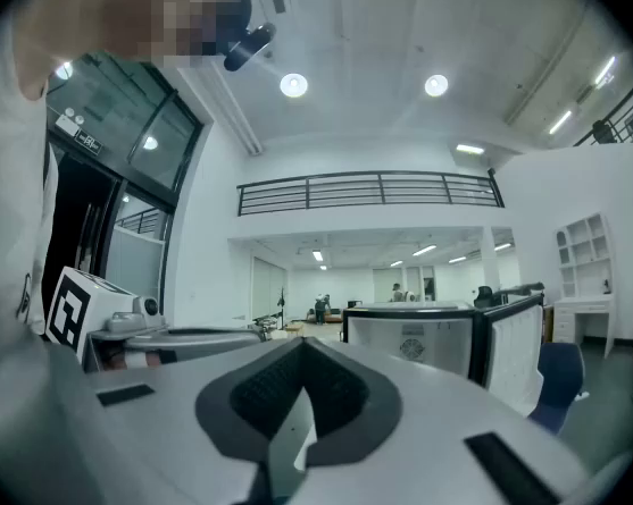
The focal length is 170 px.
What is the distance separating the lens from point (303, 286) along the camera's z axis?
25.465 ft

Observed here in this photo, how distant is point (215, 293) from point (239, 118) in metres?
3.717

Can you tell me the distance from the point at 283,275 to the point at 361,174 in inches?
211.96

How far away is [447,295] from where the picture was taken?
6.402m

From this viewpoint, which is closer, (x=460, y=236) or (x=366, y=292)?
(x=460, y=236)

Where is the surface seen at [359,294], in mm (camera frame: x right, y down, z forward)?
(1934, 1873, 7393)

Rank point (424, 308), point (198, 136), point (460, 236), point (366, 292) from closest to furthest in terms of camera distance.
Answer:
point (424, 308), point (198, 136), point (460, 236), point (366, 292)

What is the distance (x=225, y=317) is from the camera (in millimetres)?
3079

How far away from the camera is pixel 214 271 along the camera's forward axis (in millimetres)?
2853

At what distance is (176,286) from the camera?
197.6 cm

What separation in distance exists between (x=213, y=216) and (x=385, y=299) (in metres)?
7.203

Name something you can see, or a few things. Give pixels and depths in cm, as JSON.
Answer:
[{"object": "fridge", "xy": [419, 343], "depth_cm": 57.7}]

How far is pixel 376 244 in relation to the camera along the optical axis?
4.468m

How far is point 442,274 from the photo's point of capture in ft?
21.936

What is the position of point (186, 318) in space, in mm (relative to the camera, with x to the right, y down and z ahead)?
(-1959, 1005, 2097)

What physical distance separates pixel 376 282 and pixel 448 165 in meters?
5.366

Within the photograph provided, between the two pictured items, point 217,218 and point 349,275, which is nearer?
point 217,218

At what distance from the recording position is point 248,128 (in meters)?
3.208
